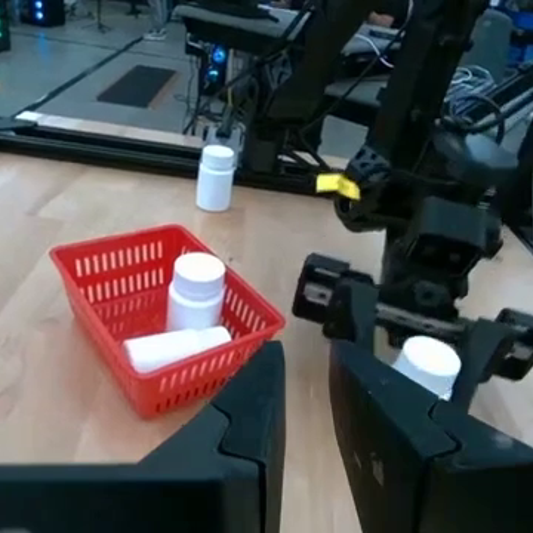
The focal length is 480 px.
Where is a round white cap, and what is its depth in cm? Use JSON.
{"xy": [200, 267], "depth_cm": 34.6}
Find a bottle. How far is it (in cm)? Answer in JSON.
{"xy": [216, 163], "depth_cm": 55.4}
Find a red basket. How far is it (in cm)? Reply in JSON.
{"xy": [114, 268], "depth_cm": 38.5}
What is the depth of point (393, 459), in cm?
6.8
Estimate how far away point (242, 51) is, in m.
1.005
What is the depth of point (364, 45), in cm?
99.0
